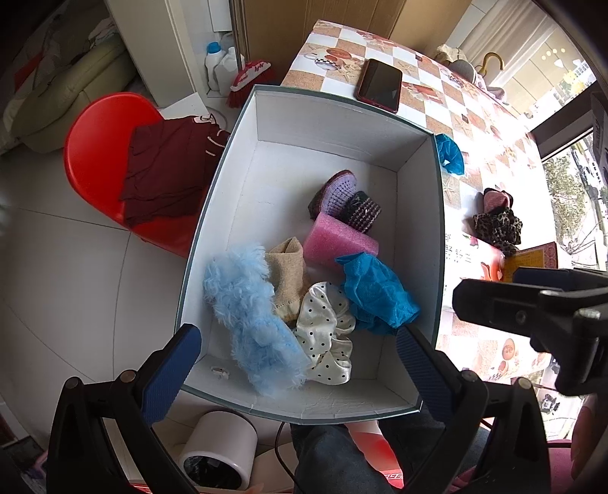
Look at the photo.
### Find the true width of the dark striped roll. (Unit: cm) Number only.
3.4

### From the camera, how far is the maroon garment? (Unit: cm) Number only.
51.0

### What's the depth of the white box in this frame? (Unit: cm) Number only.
22.0

